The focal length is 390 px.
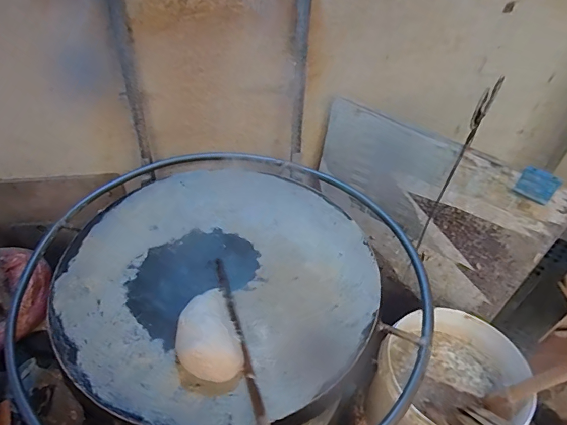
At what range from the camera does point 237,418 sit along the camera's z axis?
21.80 inches

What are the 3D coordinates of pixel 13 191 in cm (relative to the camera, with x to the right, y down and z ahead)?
(-89.8, -6.9, 119.8)

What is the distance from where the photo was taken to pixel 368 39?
3.340 feet

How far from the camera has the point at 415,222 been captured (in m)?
1.08

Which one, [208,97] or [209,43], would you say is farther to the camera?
[208,97]

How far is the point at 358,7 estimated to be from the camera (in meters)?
0.97

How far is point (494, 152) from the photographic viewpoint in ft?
4.39

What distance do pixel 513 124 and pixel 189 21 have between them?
38.58 inches

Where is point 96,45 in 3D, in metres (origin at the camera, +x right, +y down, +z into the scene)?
(-0.525, -0.464, 1.065)

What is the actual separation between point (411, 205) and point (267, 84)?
504 millimetres

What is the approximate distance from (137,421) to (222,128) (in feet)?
2.73

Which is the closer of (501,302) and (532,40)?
(501,302)

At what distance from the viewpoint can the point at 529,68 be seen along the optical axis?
1.16m

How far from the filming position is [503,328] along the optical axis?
3.921ft

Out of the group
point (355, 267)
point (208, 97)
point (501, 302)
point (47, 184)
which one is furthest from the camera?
point (47, 184)

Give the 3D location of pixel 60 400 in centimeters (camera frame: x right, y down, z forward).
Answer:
(-47.6, 40.1, 75.1)

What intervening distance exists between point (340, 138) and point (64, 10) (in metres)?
0.80

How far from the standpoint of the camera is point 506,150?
1335 mm

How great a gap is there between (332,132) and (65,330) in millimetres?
840

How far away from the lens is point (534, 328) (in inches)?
45.43

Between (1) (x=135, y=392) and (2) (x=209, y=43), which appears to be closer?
(1) (x=135, y=392)

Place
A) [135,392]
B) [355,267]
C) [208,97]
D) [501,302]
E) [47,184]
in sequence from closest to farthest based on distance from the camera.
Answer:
[135,392], [355,267], [501,302], [208,97], [47,184]

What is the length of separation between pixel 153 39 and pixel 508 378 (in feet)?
3.72
